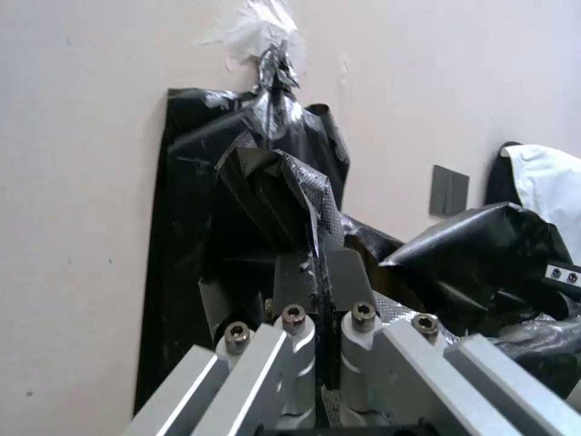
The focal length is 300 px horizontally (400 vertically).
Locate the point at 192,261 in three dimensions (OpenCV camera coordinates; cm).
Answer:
(-12.6, 4.0, 37.9)

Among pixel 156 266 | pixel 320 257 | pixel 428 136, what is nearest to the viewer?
pixel 320 257

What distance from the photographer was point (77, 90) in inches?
12.20

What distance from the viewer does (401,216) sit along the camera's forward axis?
2.167ft

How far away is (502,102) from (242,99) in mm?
820

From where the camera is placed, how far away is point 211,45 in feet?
1.27

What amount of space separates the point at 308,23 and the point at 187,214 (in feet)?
0.98

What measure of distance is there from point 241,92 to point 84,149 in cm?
19.5

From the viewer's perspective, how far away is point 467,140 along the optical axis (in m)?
0.78

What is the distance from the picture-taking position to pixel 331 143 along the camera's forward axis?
1.503ft

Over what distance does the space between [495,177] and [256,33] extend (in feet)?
2.61

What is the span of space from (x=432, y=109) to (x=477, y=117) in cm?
20.7

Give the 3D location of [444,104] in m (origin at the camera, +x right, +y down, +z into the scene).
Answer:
(0.368, -0.208, 0.700)

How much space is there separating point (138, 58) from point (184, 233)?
0.535 ft

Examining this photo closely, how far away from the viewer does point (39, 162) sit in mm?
296

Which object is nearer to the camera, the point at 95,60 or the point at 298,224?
the point at 298,224

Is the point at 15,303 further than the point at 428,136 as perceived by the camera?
No

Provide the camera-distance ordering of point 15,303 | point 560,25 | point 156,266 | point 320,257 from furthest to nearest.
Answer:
1. point 560,25
2. point 156,266
3. point 15,303
4. point 320,257

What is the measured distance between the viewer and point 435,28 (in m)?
0.65

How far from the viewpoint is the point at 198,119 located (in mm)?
374

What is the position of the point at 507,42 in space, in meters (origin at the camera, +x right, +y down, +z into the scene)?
(0.617, -0.380, 0.829)

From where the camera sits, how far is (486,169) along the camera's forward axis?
0.84m
